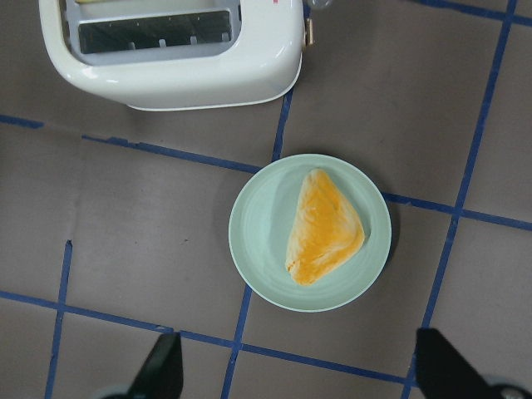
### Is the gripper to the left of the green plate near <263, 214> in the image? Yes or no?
No.

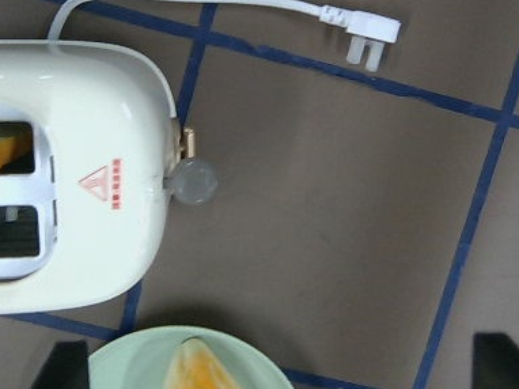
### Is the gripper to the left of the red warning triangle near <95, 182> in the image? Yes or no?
No.

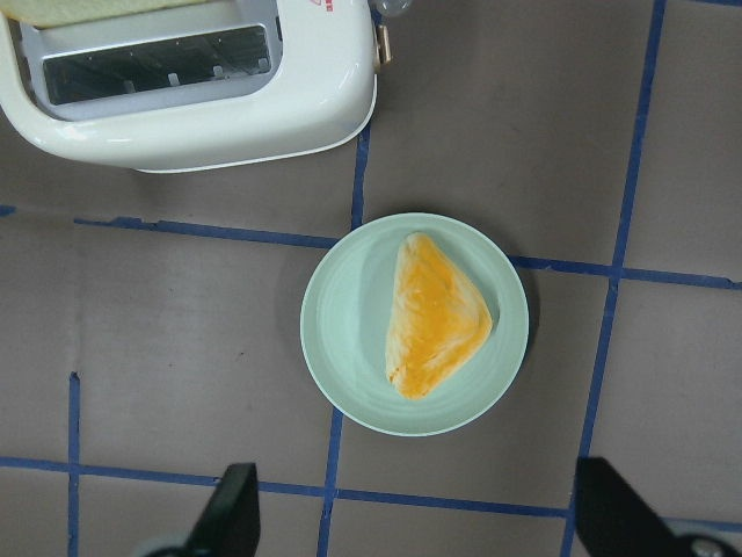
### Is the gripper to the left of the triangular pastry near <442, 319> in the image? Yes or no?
Yes.

